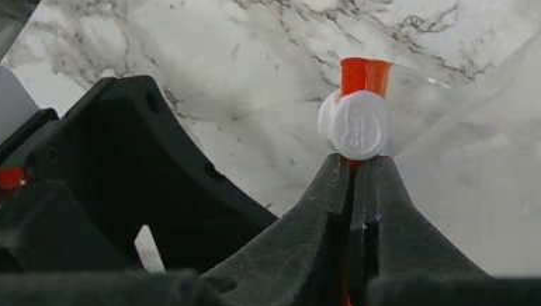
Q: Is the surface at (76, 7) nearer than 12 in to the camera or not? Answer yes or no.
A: No
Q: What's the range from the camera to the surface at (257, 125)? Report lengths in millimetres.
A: 338 mm
